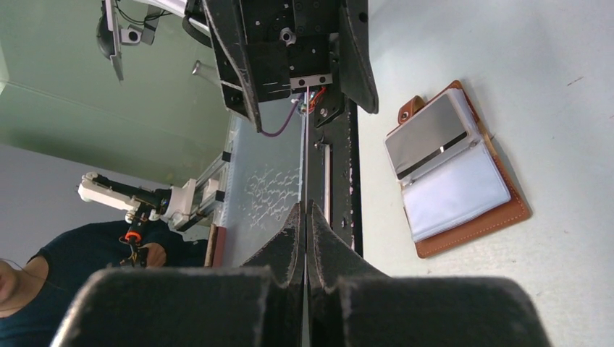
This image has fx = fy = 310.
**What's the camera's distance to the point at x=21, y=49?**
127.2 cm

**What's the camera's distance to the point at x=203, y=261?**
106.9 cm

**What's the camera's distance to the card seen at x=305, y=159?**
53.7 cm

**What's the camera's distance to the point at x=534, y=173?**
24.1 cm

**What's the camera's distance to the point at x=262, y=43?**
25.9 cm

